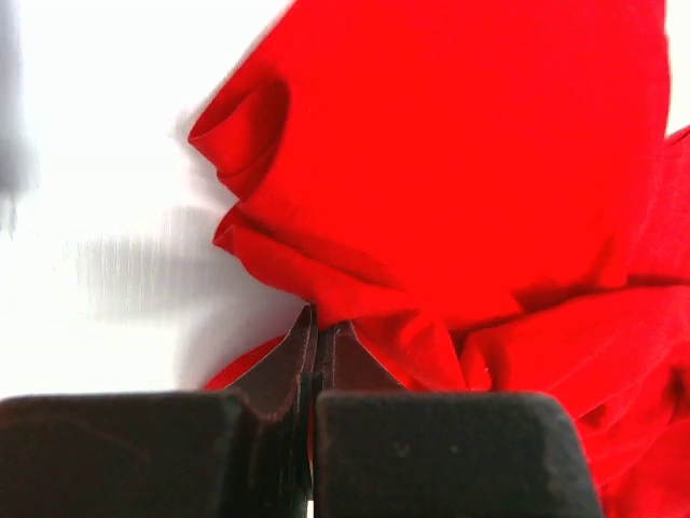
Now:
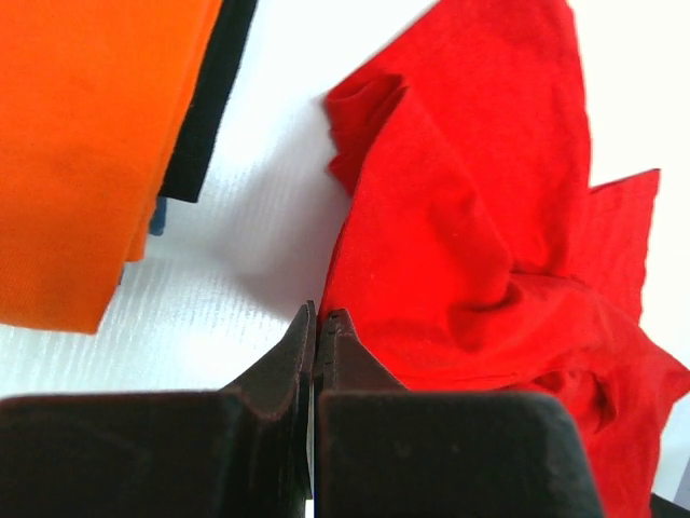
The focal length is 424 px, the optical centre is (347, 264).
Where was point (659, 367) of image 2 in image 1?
out of view
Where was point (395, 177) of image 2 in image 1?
[330, 162]
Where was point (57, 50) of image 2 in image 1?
out of view
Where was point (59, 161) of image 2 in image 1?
out of view
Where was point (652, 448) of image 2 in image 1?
out of view
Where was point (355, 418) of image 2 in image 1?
on the gripper
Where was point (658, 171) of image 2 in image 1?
out of view
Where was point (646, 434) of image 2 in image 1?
out of view
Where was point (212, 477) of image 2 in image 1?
on the gripper
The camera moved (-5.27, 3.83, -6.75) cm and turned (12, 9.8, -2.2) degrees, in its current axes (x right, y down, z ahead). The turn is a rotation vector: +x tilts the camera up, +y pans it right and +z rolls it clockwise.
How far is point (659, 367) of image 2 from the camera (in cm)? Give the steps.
In image 1: out of view, so can't triangulate
Estimated depth ≈ 43.3 cm
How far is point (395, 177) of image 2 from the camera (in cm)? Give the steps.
In image 1: (330, 162)
Lens distortion: small
Without the rotation = (330, 162) rotated by (-12, -9.8, 2.2) degrees = (260, 250)
Shift in x = 260 - 395 = -135 px
Pixels from centre = 260 - 347 = -87 px
Depth = (focal length · move right - pixels from centre · move ahead) / shift = (424 · (-5.27) - (-87) · (-6.75)) / (-135) = (-2234.48 - 587.25) / (-135) = -2821.73 / (-135) = 20.9 cm
